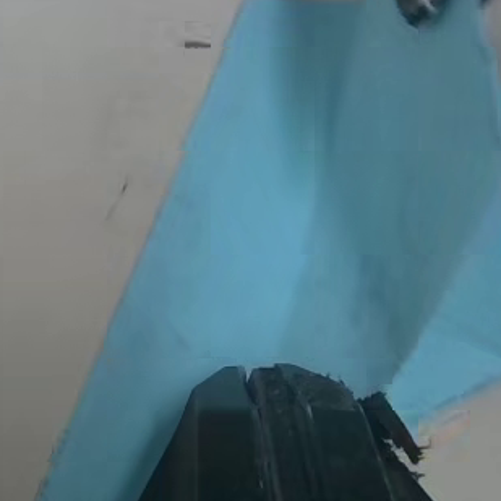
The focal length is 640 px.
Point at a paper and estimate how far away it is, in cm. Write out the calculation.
Pixel: (334, 235)
Edge pixels: (139, 259), (462, 395)
Size in pixels = sqrt((462 - 139)^2 + (395 - 259)^2) = 350 px
True size: about 6.0 cm
Distance from the camera = focal length * true size / size in pixels = 640 * 6.0 / 350 = 11.0 cm
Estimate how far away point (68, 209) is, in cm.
12.1
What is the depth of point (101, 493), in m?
0.09
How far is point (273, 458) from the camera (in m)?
0.07
